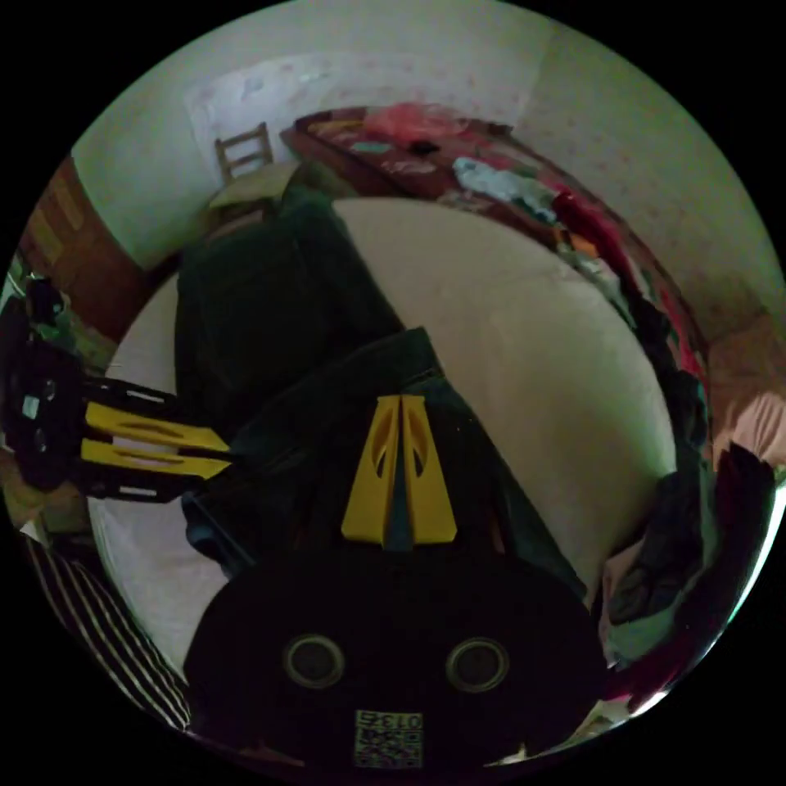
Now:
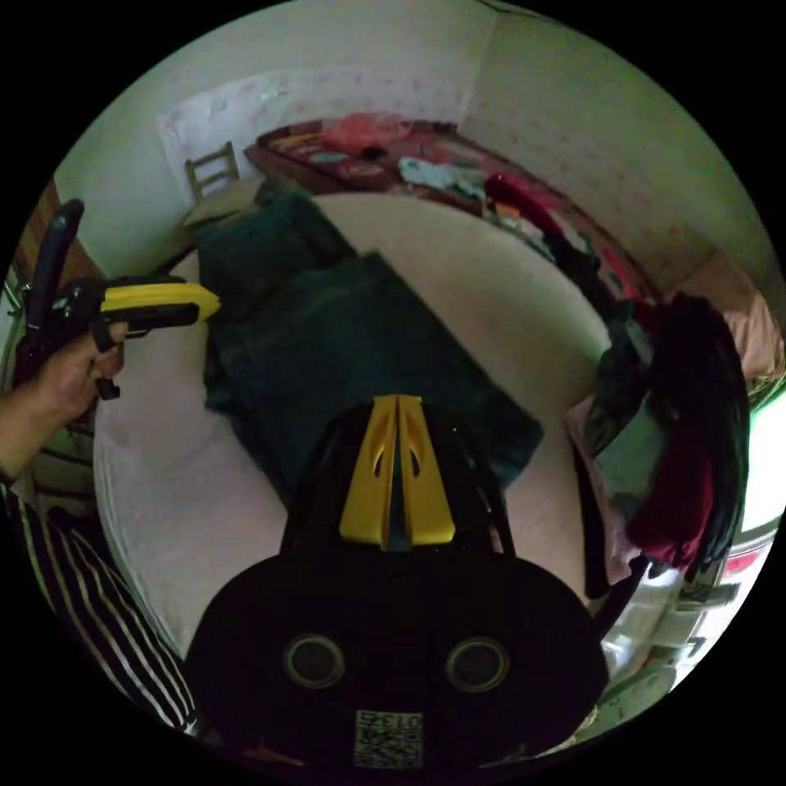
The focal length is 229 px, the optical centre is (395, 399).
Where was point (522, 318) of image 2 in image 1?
[597, 431]
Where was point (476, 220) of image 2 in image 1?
[552, 259]
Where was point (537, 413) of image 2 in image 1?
[578, 560]
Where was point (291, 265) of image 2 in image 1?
[294, 331]
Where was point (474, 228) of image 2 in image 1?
[551, 274]
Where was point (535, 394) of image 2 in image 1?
[583, 538]
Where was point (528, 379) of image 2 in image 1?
[582, 520]
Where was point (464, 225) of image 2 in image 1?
[538, 268]
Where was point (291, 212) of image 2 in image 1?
[305, 232]
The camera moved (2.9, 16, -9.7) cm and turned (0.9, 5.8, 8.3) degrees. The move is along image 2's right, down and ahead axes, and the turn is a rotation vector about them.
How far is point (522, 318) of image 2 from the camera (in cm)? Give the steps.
Match in image 1: (597, 431)
Lens distortion: too large to triangulate
Depth ~ 37.9 cm
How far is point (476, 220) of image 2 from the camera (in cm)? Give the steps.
Match in image 1: (552, 259)
Lens distortion: too large to triangulate
Depth ~ 48.8 cm
